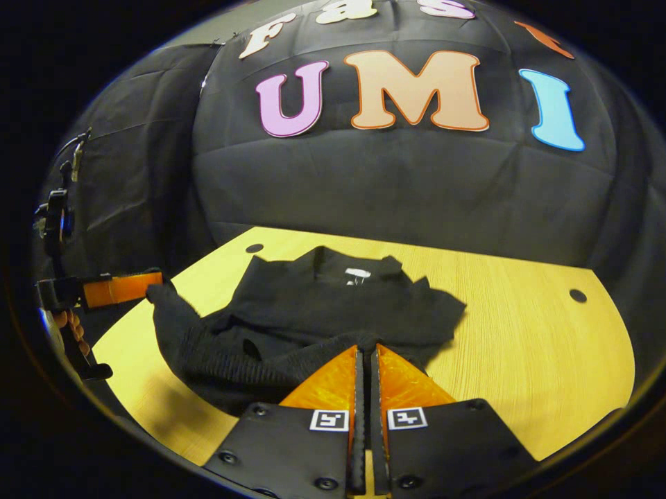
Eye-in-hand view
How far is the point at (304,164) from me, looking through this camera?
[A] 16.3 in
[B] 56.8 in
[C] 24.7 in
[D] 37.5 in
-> [C]
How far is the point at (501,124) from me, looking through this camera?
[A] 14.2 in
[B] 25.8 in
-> [A]
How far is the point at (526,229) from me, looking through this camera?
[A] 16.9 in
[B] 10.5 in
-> [A]
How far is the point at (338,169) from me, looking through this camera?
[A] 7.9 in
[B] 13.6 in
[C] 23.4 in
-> [C]
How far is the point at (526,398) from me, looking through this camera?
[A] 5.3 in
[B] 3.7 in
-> [A]
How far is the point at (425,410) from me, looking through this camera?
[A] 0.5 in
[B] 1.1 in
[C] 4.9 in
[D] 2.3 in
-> [D]
